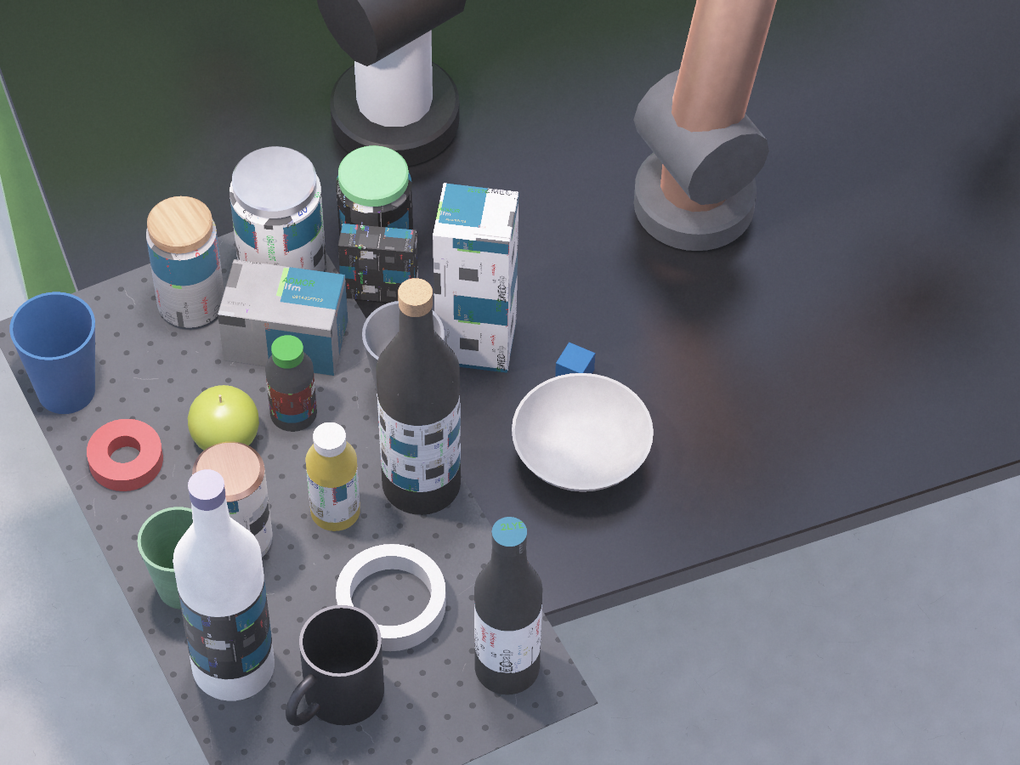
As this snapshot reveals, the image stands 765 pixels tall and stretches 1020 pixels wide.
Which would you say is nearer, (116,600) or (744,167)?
(744,167)

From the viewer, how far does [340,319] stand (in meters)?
2.649

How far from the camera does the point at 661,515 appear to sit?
8.431 feet

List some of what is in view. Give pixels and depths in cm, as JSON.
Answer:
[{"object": "cup", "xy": [57, 349], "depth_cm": 263.8}]

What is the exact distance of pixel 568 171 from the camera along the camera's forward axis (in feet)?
9.246

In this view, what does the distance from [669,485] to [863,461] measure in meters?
0.192

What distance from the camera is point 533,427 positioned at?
2610 millimetres

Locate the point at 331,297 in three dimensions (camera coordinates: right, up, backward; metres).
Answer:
(-0.174, 0.083, -2.620)

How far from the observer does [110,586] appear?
3.283 metres

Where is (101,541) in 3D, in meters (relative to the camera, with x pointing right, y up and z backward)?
(-0.387, -0.151, -2.545)

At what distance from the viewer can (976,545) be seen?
10.922ft

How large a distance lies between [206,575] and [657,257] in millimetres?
687

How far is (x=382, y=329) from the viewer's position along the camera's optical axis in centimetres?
260.6

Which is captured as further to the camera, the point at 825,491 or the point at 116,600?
the point at 116,600

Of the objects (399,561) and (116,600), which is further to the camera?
(116,600)

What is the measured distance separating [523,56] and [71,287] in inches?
33.21

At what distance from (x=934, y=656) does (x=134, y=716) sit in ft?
3.152

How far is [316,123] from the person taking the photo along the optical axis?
285.3cm
